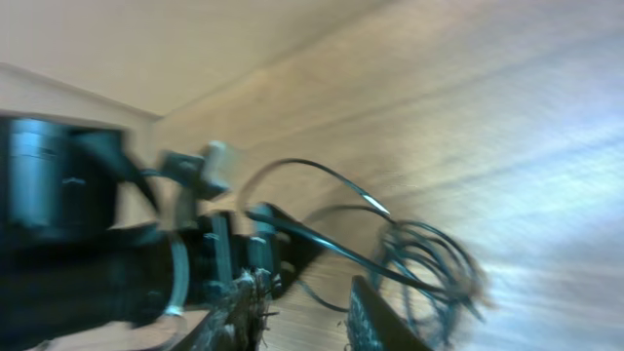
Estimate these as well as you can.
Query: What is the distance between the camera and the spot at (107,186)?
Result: approx. 0.169 m
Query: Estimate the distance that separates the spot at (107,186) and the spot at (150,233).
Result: approx. 0.053 m
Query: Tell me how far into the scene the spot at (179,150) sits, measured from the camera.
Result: approx. 0.816 m
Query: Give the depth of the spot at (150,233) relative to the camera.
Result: approx. 0.211 m
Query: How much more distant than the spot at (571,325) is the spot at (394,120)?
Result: approx. 0.148 m
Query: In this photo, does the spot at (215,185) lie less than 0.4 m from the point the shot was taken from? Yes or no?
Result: yes
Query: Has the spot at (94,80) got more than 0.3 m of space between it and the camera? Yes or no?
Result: yes
